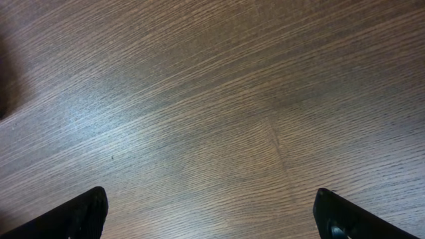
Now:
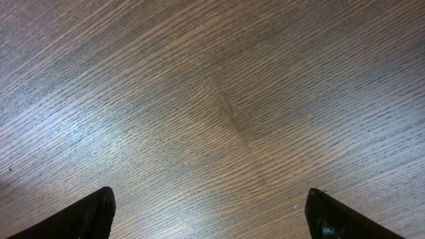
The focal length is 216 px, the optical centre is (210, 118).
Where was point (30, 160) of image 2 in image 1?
[127, 154]
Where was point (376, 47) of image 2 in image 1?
[394, 114]
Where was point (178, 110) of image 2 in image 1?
[239, 136]
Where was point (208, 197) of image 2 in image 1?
[249, 205]
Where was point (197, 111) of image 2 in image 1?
[253, 139]
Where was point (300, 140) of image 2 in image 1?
[327, 173]
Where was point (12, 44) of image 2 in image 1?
[139, 76]
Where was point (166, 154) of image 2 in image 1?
[224, 166]
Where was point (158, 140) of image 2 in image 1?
[220, 155]
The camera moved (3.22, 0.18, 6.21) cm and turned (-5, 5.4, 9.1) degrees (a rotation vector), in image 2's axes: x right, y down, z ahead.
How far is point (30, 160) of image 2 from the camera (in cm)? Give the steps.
Match in image 1: (127, 154)
Lens distortion: small
Without the rotation = (127, 154) rotated by (5, -5.4, -9.1) degrees = (110, 151)
Parallax in x = 110 − 30 = 80 px
Pixels from centre = 110 − 210 = -100 px
Depth = (focal length × move right − pixels from centre × move ahead) / parallax = (216 × 3.22 − (-100) × 6.21) / 80 = (695.52 − (-621)) / 80 = 1316.52 / 80 = 16.5 cm
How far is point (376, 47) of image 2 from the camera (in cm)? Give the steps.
Match in image 1: (394, 114)
Lens distortion: small
Without the rotation = (394, 114) rotated by (5, -5.4, -9.1) degrees = (359, 70)
Parallax in y = 70 − 47 = 23 px
Pixels from centre = 70 − 118 = -48 px
Depth = (focal length × move down − pixels from centre × move ahead) / parallax = (216 × 0.18 − (-48) × 6.21) / 23 = (38.88 − (-298.08)) / 23 = 336.96 / 23 = 14.7 cm
